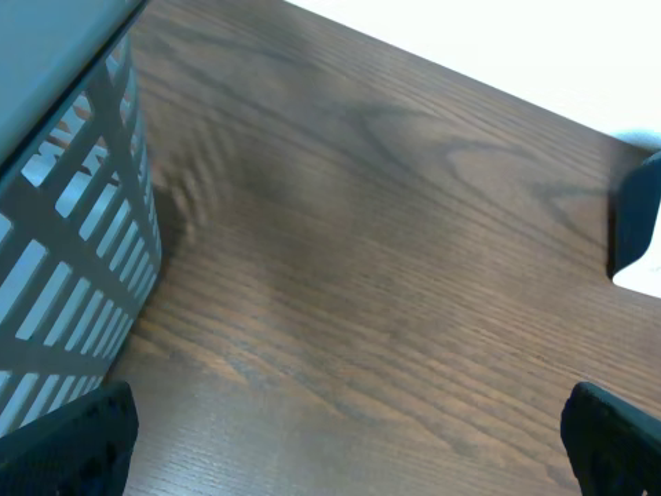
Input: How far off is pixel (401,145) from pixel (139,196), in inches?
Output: 10.3 in
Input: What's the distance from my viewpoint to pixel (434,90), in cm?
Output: 44.8 cm
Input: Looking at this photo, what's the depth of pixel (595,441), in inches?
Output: 3.2 in
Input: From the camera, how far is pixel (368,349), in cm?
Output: 35.3 cm
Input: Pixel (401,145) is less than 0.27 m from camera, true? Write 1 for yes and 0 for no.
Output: 0
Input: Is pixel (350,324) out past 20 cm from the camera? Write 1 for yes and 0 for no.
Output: 1
